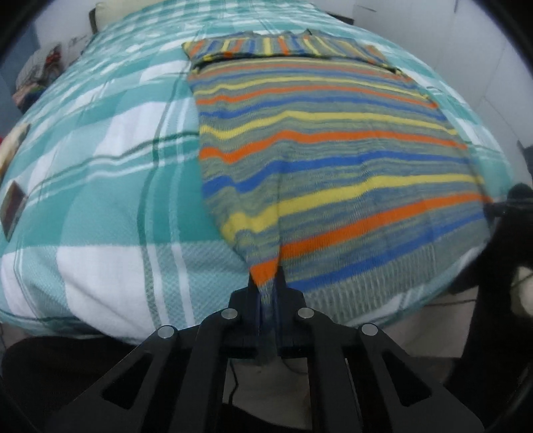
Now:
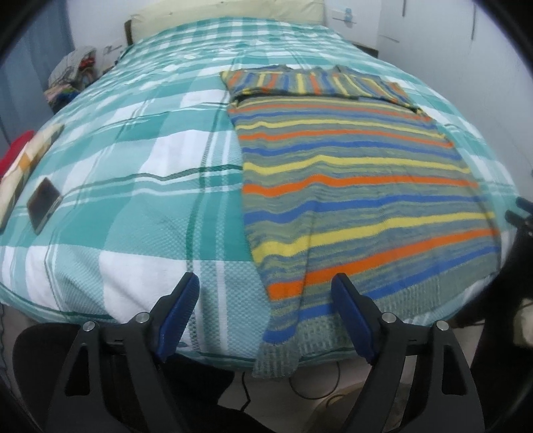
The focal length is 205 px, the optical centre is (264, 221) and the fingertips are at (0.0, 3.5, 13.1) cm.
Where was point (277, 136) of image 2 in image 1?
[239, 97]
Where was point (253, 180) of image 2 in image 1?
[210, 143]
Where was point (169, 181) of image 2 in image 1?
[123, 159]
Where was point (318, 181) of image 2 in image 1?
[286, 137]
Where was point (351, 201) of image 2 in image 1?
[326, 159]
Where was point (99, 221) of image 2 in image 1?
[56, 216]
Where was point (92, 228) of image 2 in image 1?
[50, 225]
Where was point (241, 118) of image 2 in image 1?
[200, 83]
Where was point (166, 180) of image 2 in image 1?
[120, 159]
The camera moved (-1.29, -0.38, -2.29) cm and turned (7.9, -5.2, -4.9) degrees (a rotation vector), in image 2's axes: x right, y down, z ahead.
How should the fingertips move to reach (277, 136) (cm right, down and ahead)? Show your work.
Match in image 1: (239, 97)
Lens distortion: too large to triangulate
Depth by eye ≈ 20.8 cm
Right of the camera ≈ 1.5 cm
Down from the camera ≈ -9.1 cm
Offset = (right, down, depth) - fingertips = (1.5, -9.1, 20.8) - (0.0, 3.5, 13.1) = (1.5, -12.6, 7.7) cm
Would the fingertips close on that exact spot? no
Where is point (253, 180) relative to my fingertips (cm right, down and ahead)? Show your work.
Match in image 1: (210, 143)
Lens distortion: too large to triangulate
Depth by eye ≈ 16.8 cm
Right of the camera = (x - centre x) · depth / focal length = (253 - 264) · 16.8 / 205 = -0.9 cm
Down from the camera = (y - centre y) · depth / focal length = (180 - 221) · 16.8 / 205 = -3.4 cm
Offset = (right, down, depth) - fingertips = (-0.9, -3.4, 16.8) - (0.0, 3.5, 13.1) = (-0.9, -6.9, 3.7) cm
Would the fingertips close on that exact spot? no
